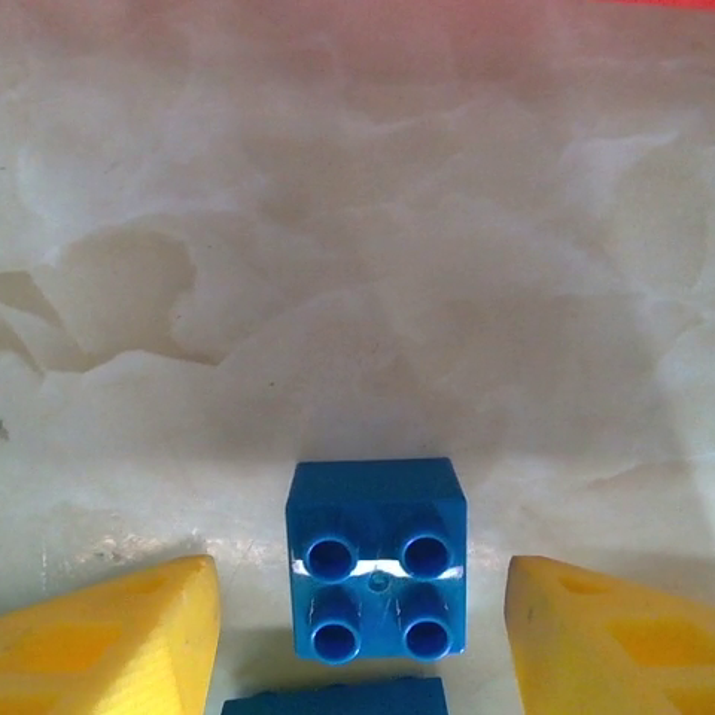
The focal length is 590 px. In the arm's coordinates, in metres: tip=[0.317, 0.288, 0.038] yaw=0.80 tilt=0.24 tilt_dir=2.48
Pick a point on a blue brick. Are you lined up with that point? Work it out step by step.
Blue brick: at (376, 559)
Spot straight below the gripper: (365, 558)
Gap right in the image ≈ 0.002 m
Gap up in the image ≈ -0.001 m
Image right, in the arm's axes = (cos(yaw), sin(yaw)) = (cos(0.80), sin(0.80)) = (0.697, 0.717)
Image up, in the arm's axes = (-sin(yaw), cos(yaw)) = (-0.717, 0.697)
Move = gap right × image right + gap up × image up = 0.002 × (0.697, 0.717) + (-0.001) × (-0.717, 0.697) = (0.002, 0.001) m
Goal = tip + move = (0.317, 0.288) + (0.002, 0.001) = (0.319, 0.289) m
Length of the move = √(0.002² + 0.001²) = 0.002 m
Lined up (within 0.02 m)? 0.002 < 0.02, so yes
